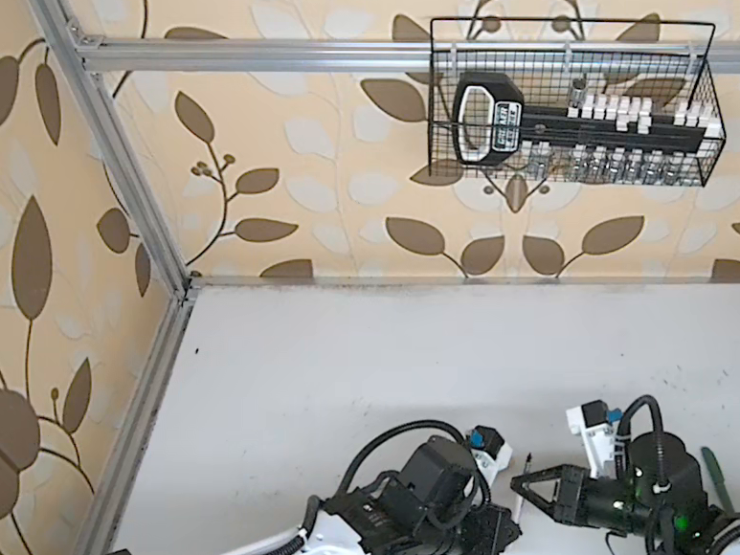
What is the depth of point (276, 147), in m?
1.060
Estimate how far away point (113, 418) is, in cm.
107.4
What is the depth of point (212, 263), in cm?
124.0
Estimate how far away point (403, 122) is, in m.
1.021
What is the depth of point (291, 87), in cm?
99.1
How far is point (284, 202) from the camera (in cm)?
113.1
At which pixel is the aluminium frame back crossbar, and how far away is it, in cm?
(84, 53), 92.3 cm
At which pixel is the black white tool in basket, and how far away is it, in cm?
(491, 120), 84.7 cm
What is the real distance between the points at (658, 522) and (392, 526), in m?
0.272
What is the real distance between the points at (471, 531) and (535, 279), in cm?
61.5
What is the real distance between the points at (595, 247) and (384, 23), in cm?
50.3
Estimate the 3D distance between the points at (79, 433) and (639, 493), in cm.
75.7
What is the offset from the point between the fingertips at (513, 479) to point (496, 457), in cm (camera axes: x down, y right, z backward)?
-3.9, -2.4, 8.0
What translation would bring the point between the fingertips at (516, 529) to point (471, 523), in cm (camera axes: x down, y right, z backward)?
-3.1, -5.4, 10.0
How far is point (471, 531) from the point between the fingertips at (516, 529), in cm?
11.9
